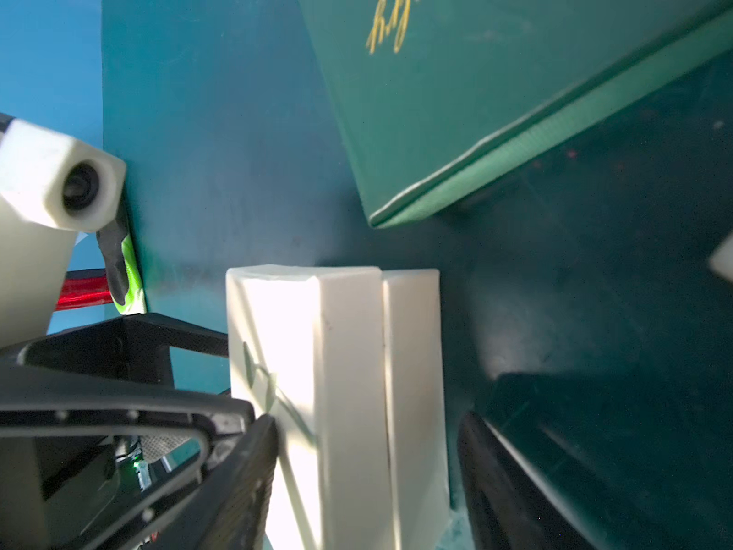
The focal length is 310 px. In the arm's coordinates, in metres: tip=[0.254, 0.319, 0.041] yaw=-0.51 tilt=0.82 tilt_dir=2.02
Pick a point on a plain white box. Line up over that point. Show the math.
Plain white box: at (304, 316)
Going straight down, the gripper lands at: (361, 441)
Error right in the picture ≈ -0.002 m
Error up in the picture ≈ 0.039 m
Picture right, in the arm's axes = (cos(yaw), sin(yaw)) = (cos(-0.51), sin(-0.51)) = (0.873, -0.488)
Picture up, in the arm's axes = (-sin(yaw), cos(yaw)) = (0.488, 0.873)
Move = error right × picture right + error up × picture up = -0.002 × (0.873, -0.488) + 0.039 × (0.488, 0.873) = (0.017, 0.035) m
New position = tip + move = (0.254, 0.319) + (0.017, 0.035) = (0.271, 0.354) m
Length of the move = √(0.017² + 0.035²) = 0.039 m
Lined up already (within 0.02 m)? 0.039 ≥ 0.02, so no
